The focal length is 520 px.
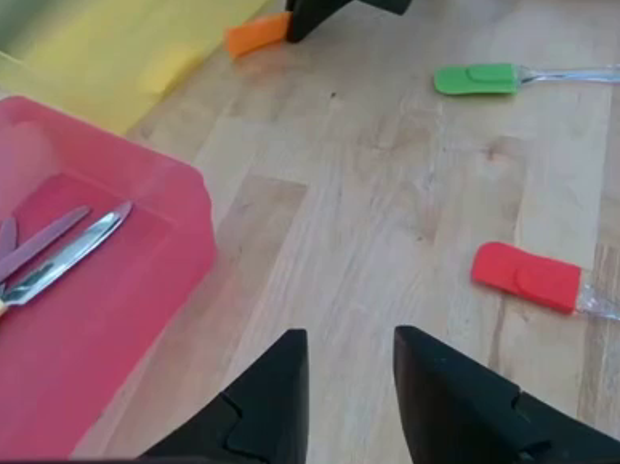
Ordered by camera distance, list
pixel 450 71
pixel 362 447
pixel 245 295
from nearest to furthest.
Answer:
pixel 362 447 → pixel 245 295 → pixel 450 71

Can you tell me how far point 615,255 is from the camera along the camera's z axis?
315 millimetres

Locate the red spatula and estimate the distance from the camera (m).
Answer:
[529, 276], 0.308 m

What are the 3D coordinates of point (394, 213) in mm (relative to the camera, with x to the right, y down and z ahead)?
(57, -12, 350)

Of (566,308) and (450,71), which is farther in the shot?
(450,71)

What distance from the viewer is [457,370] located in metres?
0.082

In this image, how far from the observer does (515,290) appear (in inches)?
11.99

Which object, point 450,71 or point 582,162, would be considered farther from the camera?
point 450,71

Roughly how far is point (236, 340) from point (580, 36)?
1.196ft

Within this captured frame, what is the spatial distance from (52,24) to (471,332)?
1.546ft

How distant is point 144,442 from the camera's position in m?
0.280

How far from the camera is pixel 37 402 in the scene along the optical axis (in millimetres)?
271

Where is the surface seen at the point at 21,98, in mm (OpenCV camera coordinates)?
(-196, -91, 350)

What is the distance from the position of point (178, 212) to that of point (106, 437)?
14.8 cm

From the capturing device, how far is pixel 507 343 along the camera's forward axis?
0.956 ft

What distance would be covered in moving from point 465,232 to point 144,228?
8.57 inches

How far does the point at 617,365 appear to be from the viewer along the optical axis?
10.92 inches

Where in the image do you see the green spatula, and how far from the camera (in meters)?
(476, 79), 0.403 meters

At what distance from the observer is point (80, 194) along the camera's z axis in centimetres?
38.7
